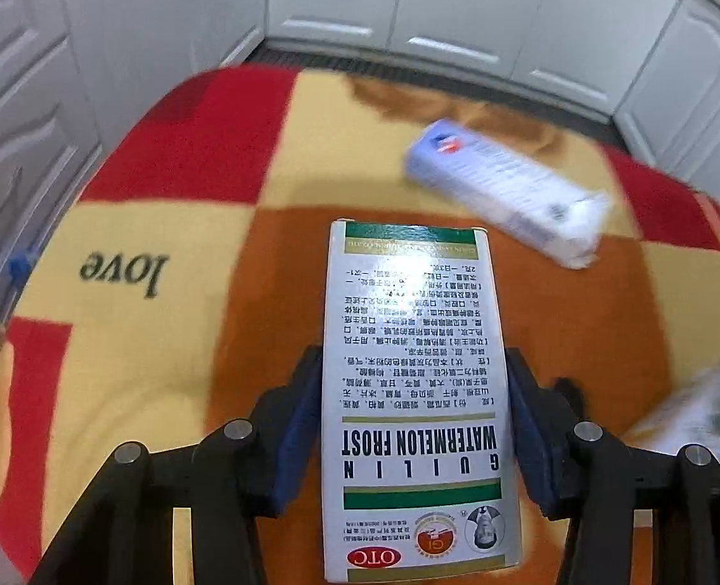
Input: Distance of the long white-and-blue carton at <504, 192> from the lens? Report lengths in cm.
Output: 19.9
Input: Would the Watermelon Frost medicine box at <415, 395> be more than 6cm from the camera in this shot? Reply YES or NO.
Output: YES
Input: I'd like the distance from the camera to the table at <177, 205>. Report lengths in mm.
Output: 201
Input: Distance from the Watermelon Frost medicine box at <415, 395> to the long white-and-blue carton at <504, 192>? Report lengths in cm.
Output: 14.6
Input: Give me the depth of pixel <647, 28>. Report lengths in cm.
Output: 81.9
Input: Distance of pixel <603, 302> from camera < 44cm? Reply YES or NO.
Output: YES
